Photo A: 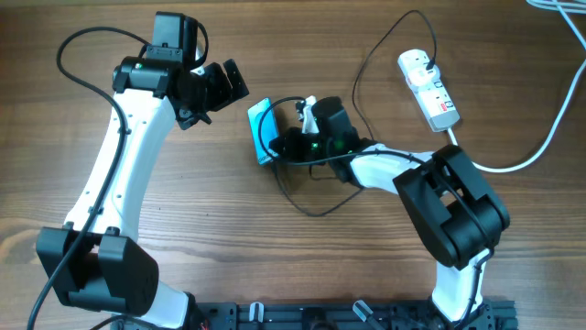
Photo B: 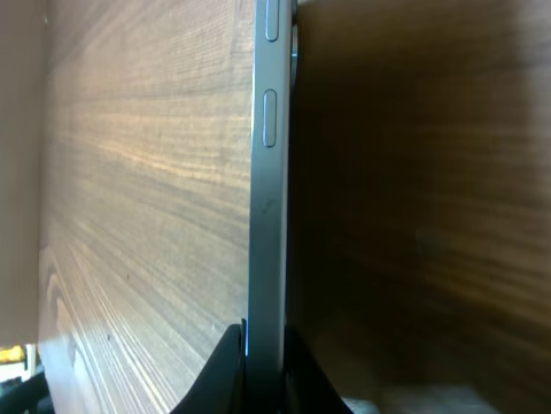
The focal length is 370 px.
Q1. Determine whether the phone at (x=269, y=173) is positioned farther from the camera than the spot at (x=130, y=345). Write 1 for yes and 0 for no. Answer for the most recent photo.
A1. 0

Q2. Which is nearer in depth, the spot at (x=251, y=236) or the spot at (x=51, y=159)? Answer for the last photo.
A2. the spot at (x=251, y=236)

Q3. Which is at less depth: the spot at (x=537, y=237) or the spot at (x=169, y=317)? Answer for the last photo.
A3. the spot at (x=537, y=237)

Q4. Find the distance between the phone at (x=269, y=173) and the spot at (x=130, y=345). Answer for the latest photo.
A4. 25.5 centimeters

